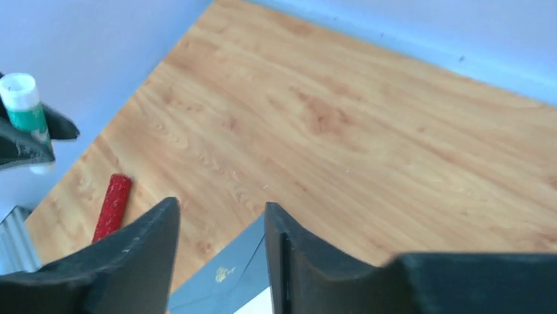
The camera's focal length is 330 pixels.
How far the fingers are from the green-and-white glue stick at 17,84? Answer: approx 14.6 centimetres
